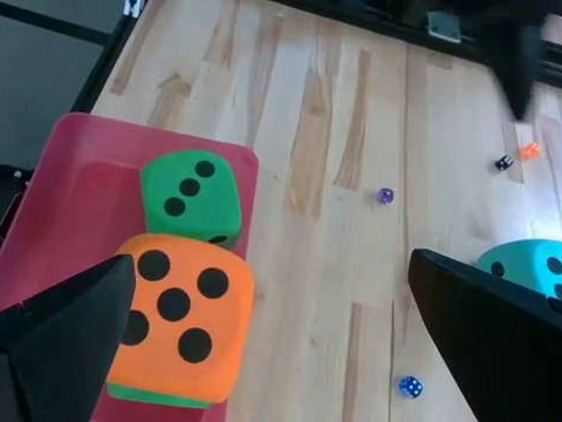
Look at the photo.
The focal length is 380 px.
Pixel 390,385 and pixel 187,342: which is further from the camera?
pixel 390,385
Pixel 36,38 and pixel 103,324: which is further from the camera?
pixel 36,38
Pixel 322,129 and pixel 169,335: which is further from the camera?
pixel 322,129
